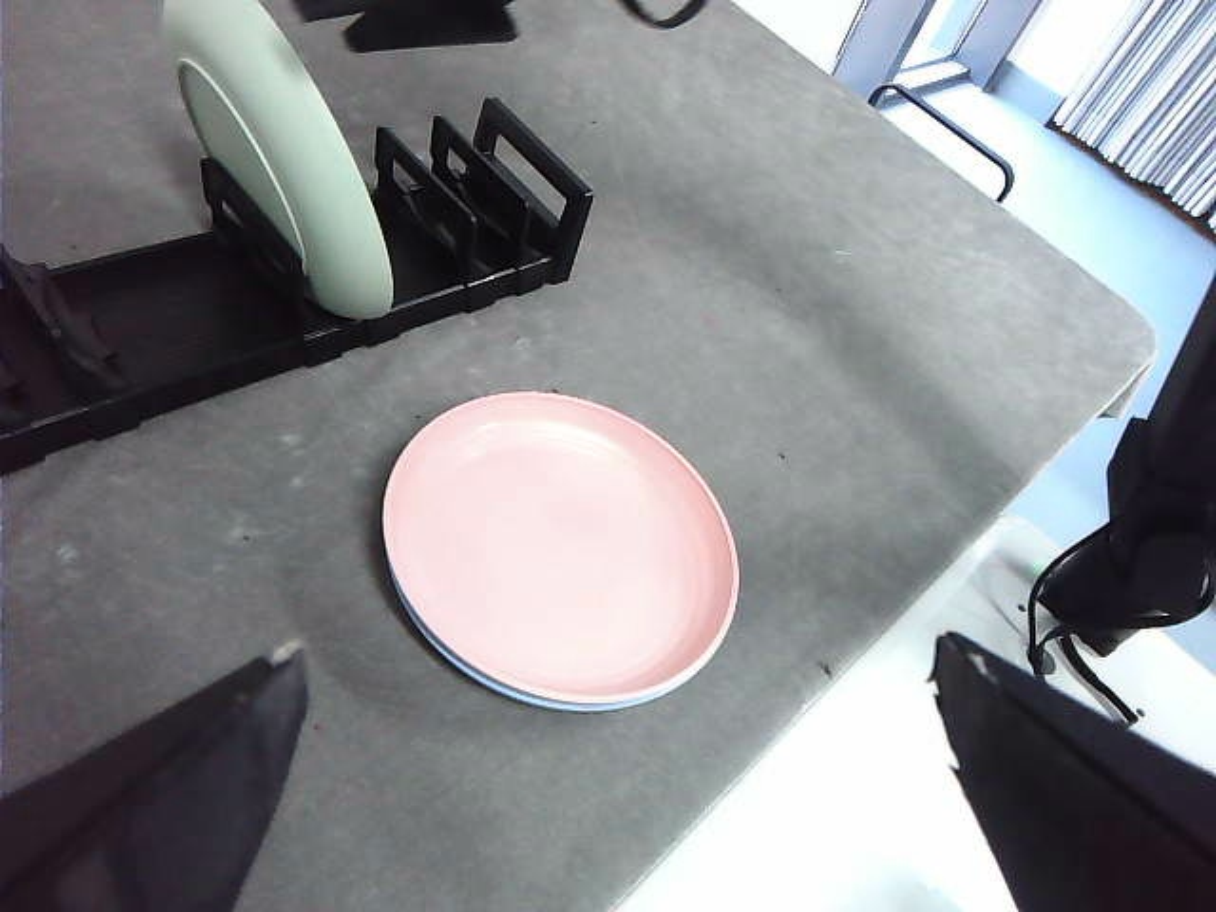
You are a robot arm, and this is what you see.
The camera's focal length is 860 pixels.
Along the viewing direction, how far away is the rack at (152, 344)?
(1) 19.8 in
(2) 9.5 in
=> 1
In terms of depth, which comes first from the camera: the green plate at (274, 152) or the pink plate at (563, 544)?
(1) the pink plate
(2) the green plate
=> 2
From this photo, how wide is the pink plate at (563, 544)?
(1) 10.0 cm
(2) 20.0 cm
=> 2
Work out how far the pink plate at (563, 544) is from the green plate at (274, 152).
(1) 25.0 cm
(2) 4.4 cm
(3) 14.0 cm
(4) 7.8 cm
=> 1
